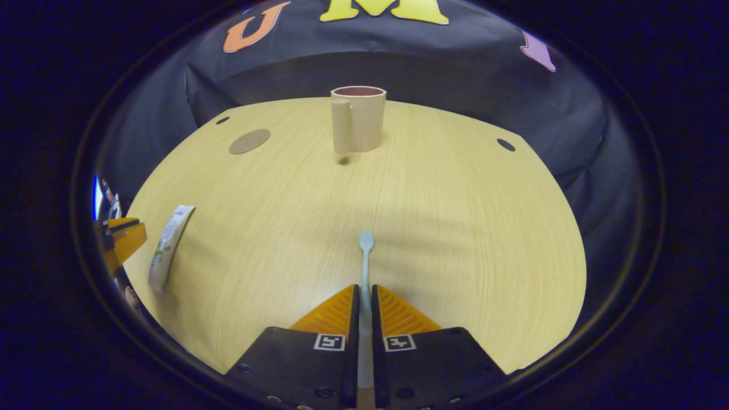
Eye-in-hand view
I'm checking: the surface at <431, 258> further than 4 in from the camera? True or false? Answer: True
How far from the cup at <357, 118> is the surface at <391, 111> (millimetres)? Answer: The distance is about 219 mm.
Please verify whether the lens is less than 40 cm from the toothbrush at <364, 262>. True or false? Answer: True
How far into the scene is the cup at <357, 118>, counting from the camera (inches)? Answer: Looks like 9.1 in.
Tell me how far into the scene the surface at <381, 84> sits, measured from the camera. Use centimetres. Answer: I'd estimate 38.4 cm.
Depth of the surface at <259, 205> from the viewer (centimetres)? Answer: Approximately 22.2 cm.
